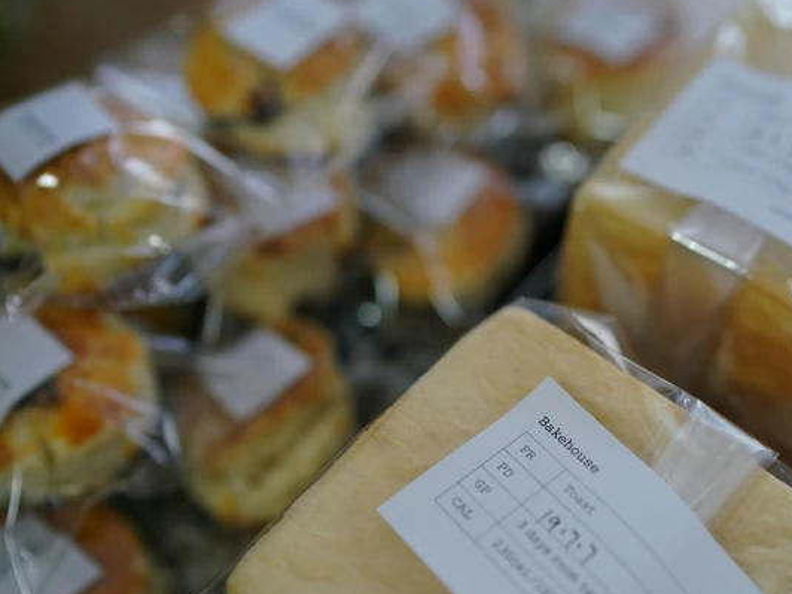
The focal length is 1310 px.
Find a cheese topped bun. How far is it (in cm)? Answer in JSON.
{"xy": [103, 201], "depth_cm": 37.6}
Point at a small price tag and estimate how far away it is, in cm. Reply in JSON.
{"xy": [23, 573], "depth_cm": 36.9}
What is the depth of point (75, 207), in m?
0.372
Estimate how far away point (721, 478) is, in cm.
30.4
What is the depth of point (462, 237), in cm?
47.8
